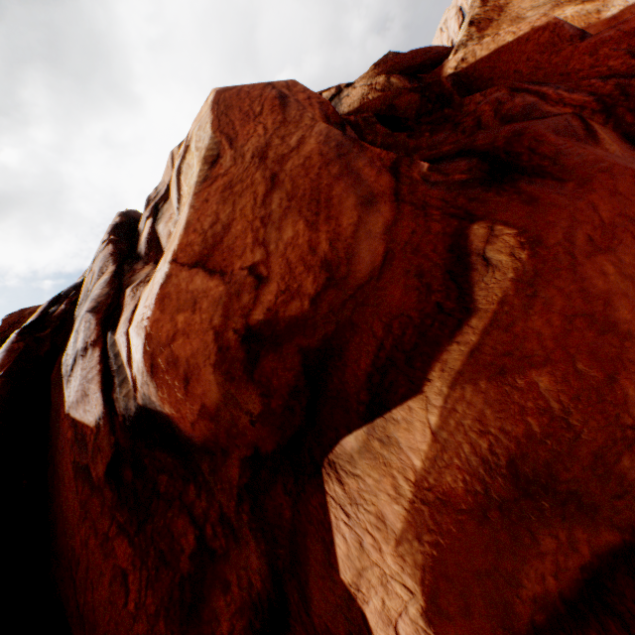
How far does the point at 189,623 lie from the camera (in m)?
3.13

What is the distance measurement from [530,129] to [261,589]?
471 centimetres

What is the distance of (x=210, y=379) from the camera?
2869 millimetres

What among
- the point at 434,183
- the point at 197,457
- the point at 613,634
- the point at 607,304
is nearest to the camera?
the point at 613,634

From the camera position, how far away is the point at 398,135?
5.44 meters

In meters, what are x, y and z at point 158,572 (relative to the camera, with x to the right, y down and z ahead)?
(-1.66, 2.66, 3.30)

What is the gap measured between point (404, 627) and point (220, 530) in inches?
77.8

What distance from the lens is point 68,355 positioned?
4.43 m

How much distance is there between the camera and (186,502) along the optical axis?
331 cm

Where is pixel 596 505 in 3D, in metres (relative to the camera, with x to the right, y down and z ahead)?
(1.51, 1.01, 1.71)

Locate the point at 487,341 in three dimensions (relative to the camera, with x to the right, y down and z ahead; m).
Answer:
(1.10, 0.16, 2.06)

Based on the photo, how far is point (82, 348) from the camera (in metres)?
4.08

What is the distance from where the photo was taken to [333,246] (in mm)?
3012

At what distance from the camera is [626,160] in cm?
262

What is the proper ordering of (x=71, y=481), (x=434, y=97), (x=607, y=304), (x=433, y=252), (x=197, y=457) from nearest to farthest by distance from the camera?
(x=607, y=304)
(x=433, y=252)
(x=197, y=457)
(x=71, y=481)
(x=434, y=97)

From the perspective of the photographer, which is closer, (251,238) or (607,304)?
(607,304)

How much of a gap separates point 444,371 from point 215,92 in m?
5.10

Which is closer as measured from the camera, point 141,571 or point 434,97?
point 141,571

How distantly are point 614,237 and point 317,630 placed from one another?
3.53 m

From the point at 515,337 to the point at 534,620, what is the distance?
1.44 meters

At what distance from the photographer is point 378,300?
268 centimetres

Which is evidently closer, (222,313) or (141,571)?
(222,313)

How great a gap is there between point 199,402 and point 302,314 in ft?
4.21
